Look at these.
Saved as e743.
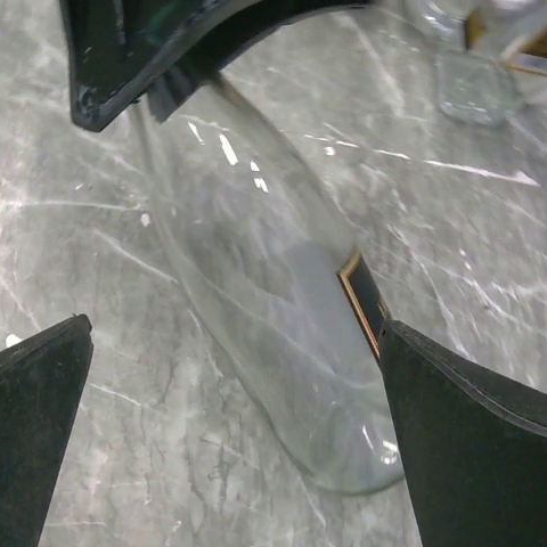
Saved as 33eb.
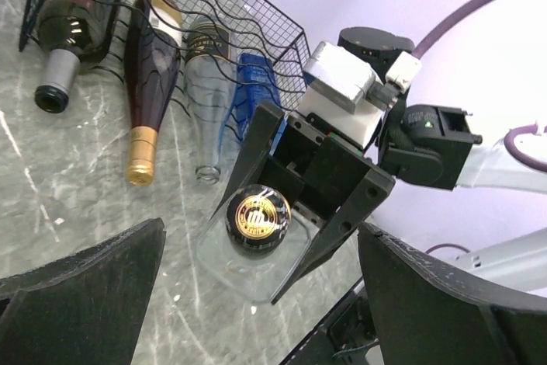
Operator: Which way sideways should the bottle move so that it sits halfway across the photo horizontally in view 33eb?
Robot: Right
